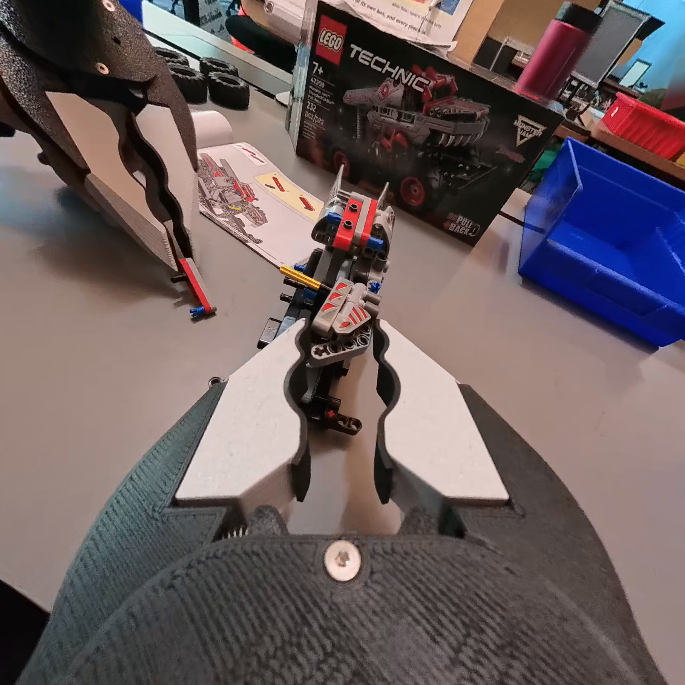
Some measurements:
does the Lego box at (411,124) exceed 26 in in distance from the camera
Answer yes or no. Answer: No
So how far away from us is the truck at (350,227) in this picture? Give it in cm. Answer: Somewhere near 15.8 cm.
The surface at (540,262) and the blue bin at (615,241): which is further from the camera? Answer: The blue bin at (615,241), it's more distant.
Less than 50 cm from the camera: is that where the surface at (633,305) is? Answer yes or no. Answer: Yes
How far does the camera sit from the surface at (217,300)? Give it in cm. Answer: The surface at (217,300) sits about 22.0 cm away.
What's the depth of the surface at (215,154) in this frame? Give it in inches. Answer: It's 12.8 in away.
